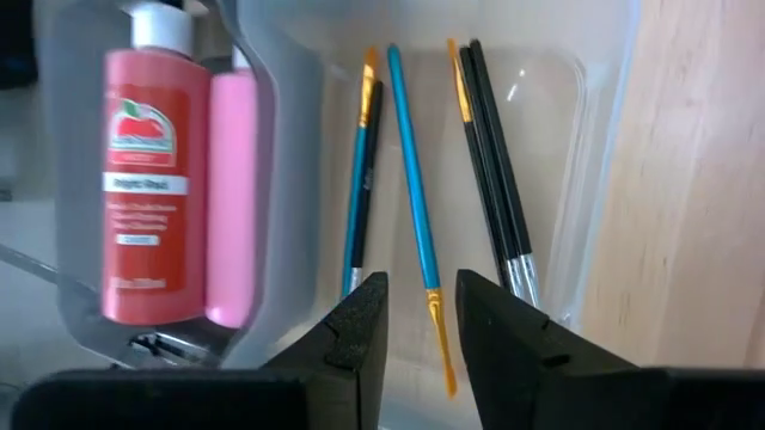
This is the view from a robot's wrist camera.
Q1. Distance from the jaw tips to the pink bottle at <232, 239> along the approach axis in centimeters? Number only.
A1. 9.0

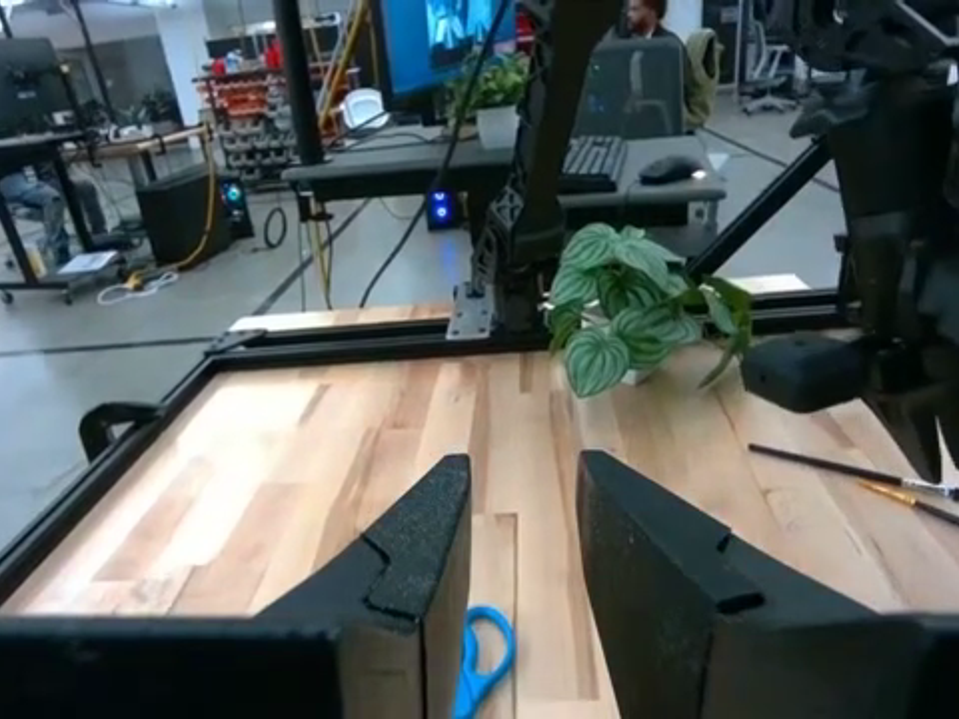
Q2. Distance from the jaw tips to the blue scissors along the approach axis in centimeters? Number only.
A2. 16.9

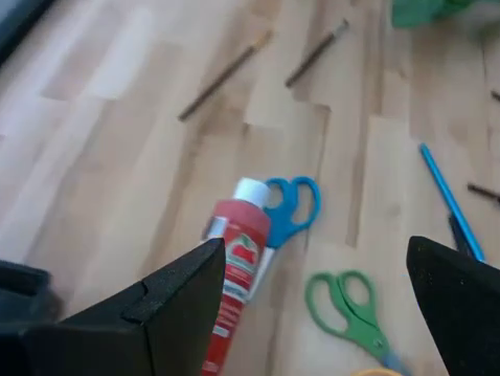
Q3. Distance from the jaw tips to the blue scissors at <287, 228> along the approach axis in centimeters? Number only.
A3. 17.1

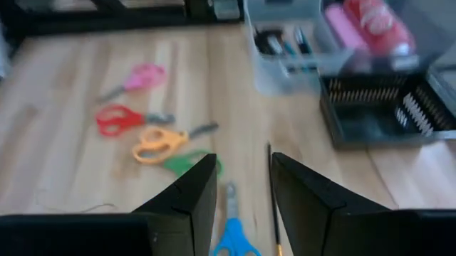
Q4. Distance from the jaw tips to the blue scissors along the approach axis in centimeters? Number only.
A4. 9.9

